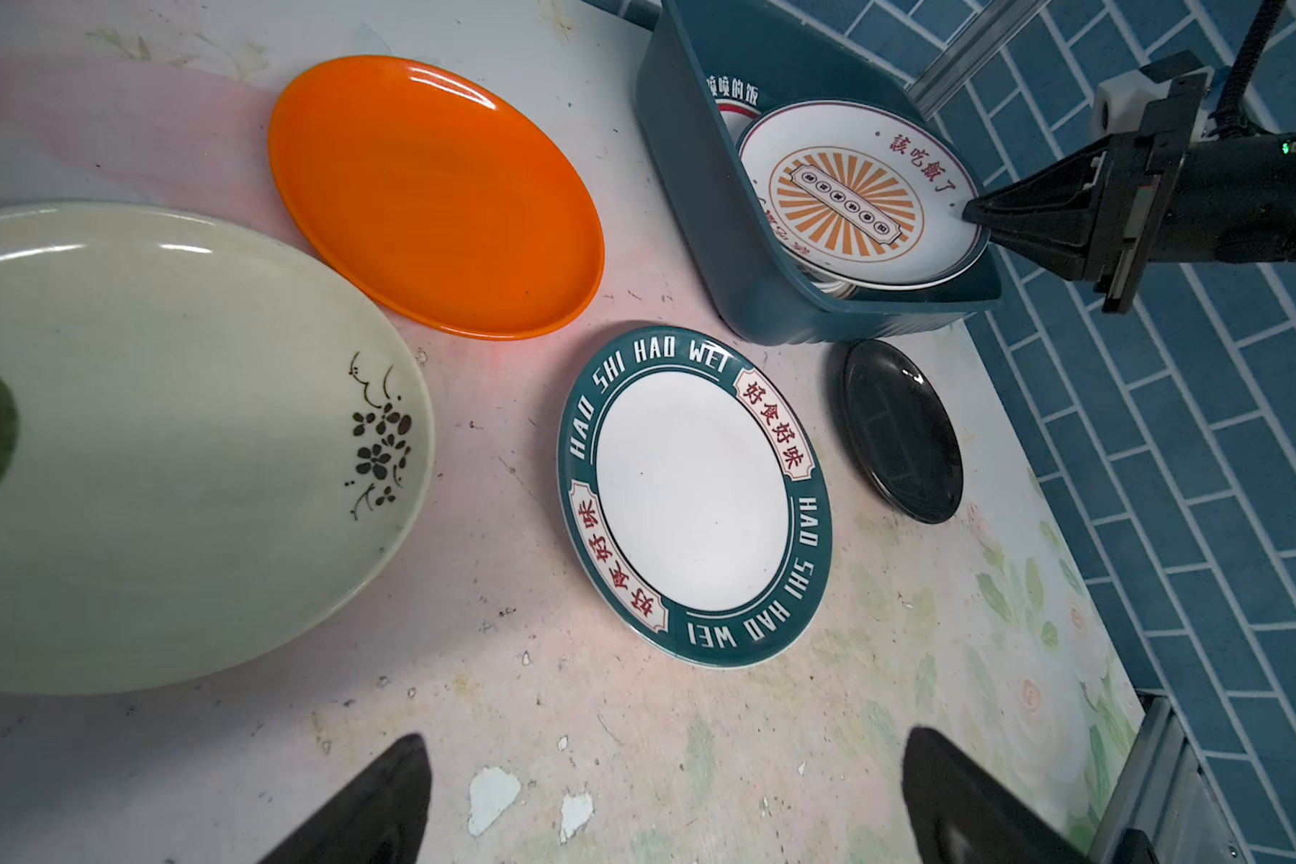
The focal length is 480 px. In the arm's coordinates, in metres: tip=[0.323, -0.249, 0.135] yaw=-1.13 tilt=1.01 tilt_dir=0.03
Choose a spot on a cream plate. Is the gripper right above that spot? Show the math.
Cream plate: pixel (215, 418)
Where the gripper would land: (490, 732)
Error right in the picture ≈ -0.111 m
Error up in the picture ≈ 0.099 m
Picture right, in the arm's axes = (cos(yaw), sin(yaw)) = (cos(-1.13), sin(-1.13)) = (0.427, -0.904)
Picture up, in the arm's axes = (-sin(yaw), cos(yaw)) = (0.904, 0.427)
Move = error right × picture right + error up × picture up = -0.111 × (0.427, -0.904) + 0.099 × (0.904, 0.427) = (0.042, 0.143) m
Target = tip + move = (0.323, -0.249) + (0.042, 0.143) = (0.365, -0.106) m
Length of the move = √(0.042² + 0.143²) = 0.149 m
Lined up (within 0.02 m)? 0.149 ≥ 0.02, so no
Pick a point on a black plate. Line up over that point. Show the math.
Black plate: pixel (901, 430)
Where the gripper would land: (490, 732)
Error right in the picture ≈ 0.306 m
Error up in the picture ≈ 0.204 m
Picture right, in the arm's axes = (cos(yaw), sin(yaw)) = (cos(-1.13), sin(-1.13)) = (0.427, -0.904)
Picture up, in the arm's axes = (-sin(yaw), cos(yaw)) = (0.904, 0.427)
Move = error right × picture right + error up × picture up = 0.306 × (0.427, -0.904) + 0.204 × (0.904, 0.427) = (0.315, -0.190) m
Target = tip + move = (0.323, -0.249) + (0.315, -0.190) = (0.638, -0.439) m
Length of the move = √(0.315² + (-0.190)²) = 0.368 m
Lined up to begin with (within 0.02 m)? 0.368 ≥ 0.02, so no
